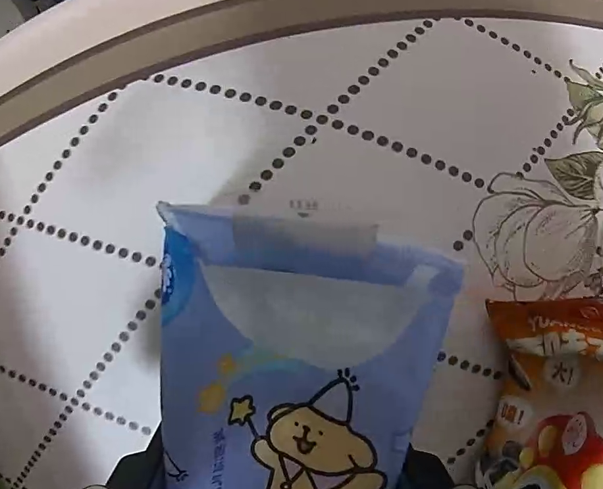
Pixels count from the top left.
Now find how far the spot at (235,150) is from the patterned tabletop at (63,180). 44mm
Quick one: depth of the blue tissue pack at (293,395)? 74mm
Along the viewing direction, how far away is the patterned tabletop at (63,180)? 89mm
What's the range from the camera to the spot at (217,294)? 70mm
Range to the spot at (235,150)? 90mm
